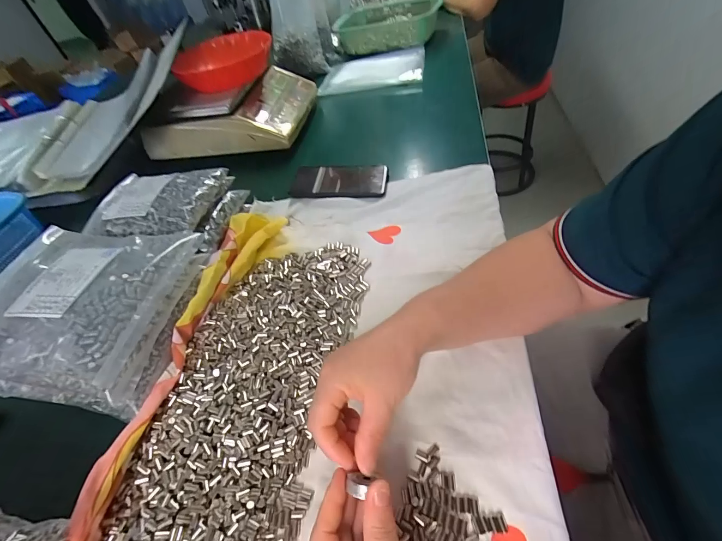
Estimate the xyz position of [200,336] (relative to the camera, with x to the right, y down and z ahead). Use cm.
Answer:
(-18.9, 7.8, 39.0)

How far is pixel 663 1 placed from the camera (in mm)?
1072

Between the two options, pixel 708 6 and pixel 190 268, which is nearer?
pixel 190 268

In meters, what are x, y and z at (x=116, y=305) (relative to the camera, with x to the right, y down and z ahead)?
(-0.239, 0.034, 0.324)

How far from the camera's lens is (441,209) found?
1.567ft

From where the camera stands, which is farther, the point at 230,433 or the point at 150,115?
the point at 150,115

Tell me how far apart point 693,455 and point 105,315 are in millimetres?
481

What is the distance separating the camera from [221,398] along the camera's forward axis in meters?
0.330

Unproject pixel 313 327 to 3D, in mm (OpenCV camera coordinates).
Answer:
(-54, 65, 378)

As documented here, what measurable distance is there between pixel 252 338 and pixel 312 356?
0.074 meters

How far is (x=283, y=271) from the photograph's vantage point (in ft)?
1.462

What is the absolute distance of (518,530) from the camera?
0.242 m

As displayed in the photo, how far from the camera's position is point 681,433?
0.741 ft

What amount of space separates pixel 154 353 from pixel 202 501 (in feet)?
0.532

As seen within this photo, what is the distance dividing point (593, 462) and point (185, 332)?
1.754 ft

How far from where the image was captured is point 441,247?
17.11 inches

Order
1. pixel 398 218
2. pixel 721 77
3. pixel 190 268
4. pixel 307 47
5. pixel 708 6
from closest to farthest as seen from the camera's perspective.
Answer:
pixel 190 268 → pixel 398 218 → pixel 307 47 → pixel 708 6 → pixel 721 77

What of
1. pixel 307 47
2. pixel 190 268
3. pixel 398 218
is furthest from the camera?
pixel 307 47

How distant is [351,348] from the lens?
0.837ft

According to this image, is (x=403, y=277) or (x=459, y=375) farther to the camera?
(x=403, y=277)

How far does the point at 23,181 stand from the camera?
65.0 cm

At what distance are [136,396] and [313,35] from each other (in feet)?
3.128

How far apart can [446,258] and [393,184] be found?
171 mm
